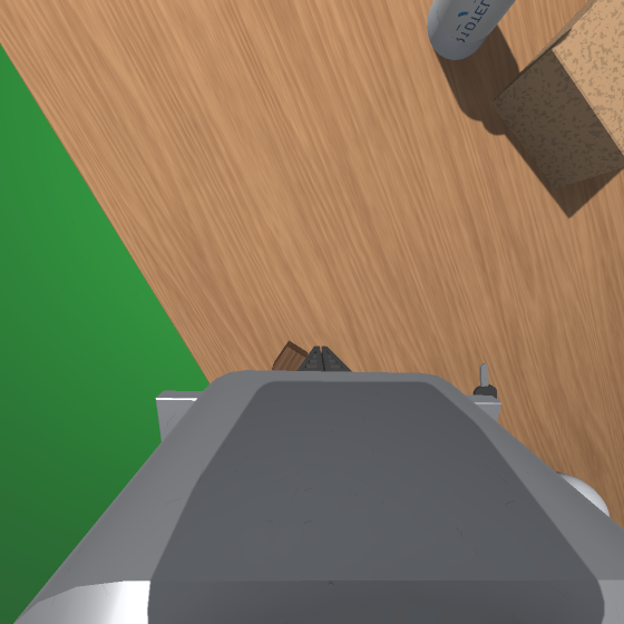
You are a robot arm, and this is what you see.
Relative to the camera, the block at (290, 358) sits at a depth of 8.4 inches.
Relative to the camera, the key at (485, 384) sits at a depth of 9.6 inches.
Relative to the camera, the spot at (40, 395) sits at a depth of 48.9 inches.
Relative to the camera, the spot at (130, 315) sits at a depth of 46.2 inches.
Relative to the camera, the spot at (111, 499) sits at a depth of 54.2 inches.
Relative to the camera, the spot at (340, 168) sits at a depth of 8.0 inches.
